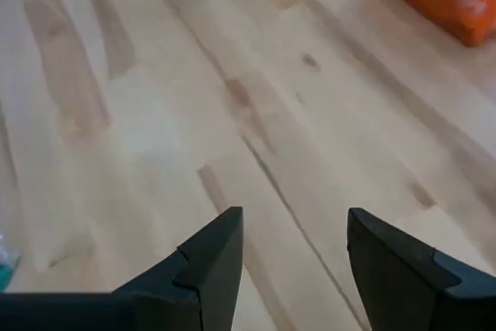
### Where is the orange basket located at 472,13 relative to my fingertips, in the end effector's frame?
right 13.9 centimetres, up 8.0 centimetres, forward 17.5 centimetres

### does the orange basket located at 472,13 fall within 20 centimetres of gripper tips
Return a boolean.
false

